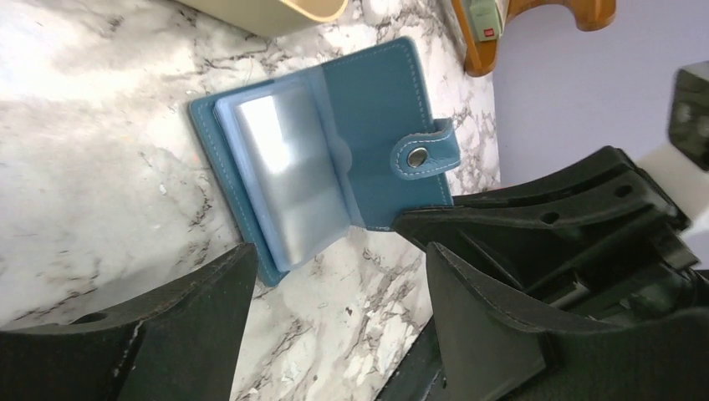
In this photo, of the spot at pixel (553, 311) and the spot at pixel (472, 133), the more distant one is the spot at pixel (472, 133).
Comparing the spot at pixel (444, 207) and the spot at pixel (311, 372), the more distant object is the spot at pixel (311, 372).
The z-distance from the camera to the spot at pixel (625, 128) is 58 centimeters.
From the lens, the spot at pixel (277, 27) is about 18 centimeters away.
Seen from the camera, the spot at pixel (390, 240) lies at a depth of 33 centimeters.
